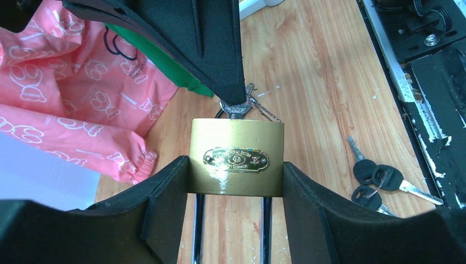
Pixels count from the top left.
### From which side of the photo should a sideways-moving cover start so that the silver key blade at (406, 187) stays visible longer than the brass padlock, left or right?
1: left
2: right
1

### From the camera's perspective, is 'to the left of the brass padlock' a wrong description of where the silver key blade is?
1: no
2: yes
2

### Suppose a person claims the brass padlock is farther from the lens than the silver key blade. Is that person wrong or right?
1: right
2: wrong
2

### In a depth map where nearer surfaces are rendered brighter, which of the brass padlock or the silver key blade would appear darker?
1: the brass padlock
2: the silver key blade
2

